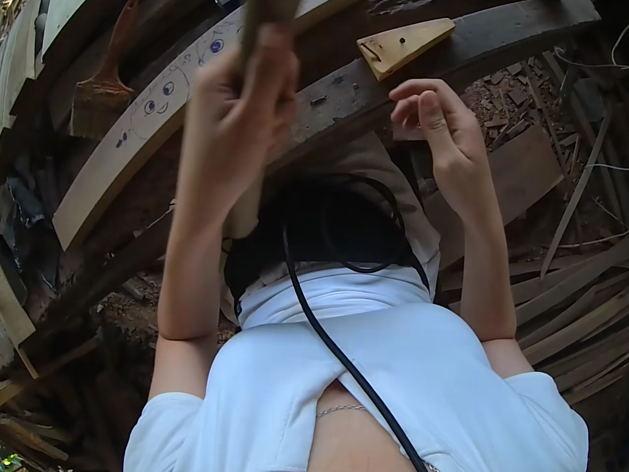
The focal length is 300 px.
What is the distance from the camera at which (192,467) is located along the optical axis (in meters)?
0.14

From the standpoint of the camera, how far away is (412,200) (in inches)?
16.11

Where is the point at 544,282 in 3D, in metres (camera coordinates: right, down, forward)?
(0.891, 0.177, 0.878)

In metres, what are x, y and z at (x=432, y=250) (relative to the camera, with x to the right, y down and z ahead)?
(0.170, 0.021, 0.402)

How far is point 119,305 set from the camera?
1.13 meters

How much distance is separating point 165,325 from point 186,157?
18.7cm

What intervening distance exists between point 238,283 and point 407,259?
227 mm

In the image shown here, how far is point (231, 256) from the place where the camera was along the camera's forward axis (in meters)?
0.38

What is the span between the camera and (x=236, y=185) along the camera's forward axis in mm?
162

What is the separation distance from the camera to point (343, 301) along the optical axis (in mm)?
312

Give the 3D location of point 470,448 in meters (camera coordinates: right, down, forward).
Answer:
(0.095, 0.131, 0.127)

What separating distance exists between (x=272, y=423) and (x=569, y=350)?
1531mm

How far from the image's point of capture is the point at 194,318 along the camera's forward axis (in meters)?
0.25

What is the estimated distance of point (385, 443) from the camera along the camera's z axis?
147 millimetres

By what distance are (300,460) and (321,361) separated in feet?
0.23

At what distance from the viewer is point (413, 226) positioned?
395mm

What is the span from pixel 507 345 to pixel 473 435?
181 millimetres
